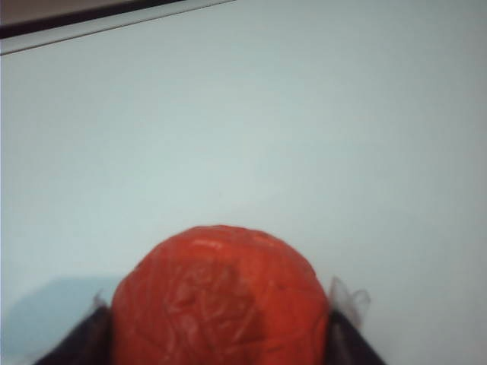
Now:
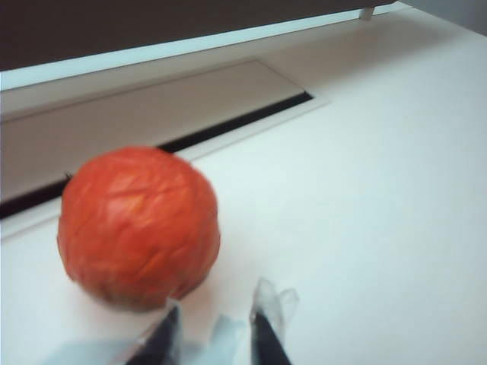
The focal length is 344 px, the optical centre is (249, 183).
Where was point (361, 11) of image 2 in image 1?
out of view
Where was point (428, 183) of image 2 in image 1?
[340, 73]
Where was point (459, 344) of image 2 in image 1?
[324, 203]
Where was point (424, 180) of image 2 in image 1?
[337, 70]
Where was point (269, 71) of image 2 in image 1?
out of view
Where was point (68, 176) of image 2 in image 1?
out of view
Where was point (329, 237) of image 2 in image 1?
[222, 111]
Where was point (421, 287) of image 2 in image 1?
[301, 157]
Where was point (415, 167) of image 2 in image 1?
[332, 58]
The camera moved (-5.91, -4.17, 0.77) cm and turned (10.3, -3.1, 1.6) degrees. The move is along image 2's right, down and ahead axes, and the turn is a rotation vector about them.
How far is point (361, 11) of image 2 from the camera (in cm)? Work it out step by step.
In image 1: out of view, so can't triangulate
Estimated depth ≈ 58.7 cm
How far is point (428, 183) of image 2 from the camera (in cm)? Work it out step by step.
In image 1: (340, 73)
Lens distortion: small
Corrected for the turn = (340, 73) rotated by (-10.3, 3.1, -1.6) degrees = (354, 134)
Disparity in x = 354 − 428 = -74 px
Pixels from centre = 354 − 249 = 105 px
Depth = (focal length × move right − pixels from centre × move ahead) ÷ disparity = (344 × (-5.91) − 105 × 0.77) ÷ (-74) = (-2033.04 − 80.85) ÷ (-74) = -2113.89 ÷ (-74) = 28.6 cm
